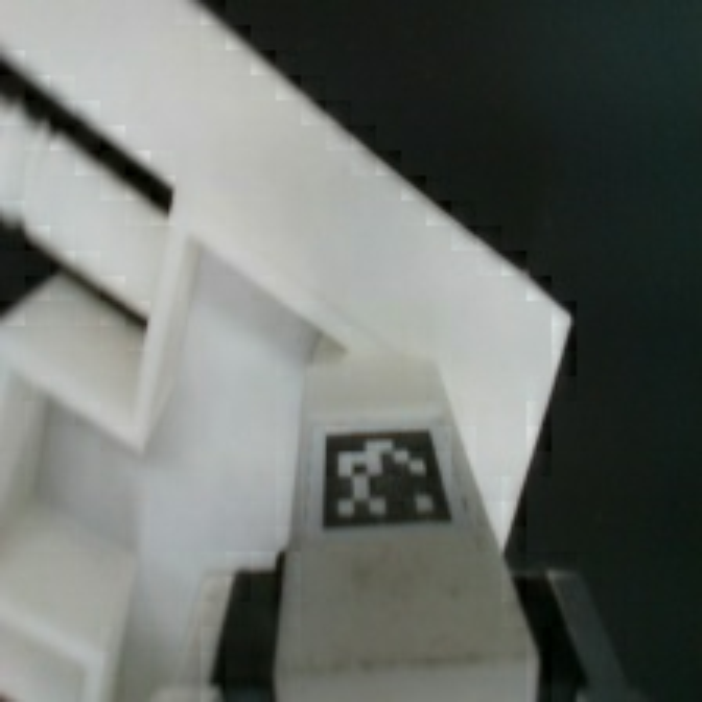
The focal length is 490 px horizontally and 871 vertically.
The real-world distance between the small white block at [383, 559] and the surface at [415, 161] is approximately 86 mm.
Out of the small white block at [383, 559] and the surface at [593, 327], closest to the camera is the small white block at [383, 559].
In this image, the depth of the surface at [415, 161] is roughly 139 mm.
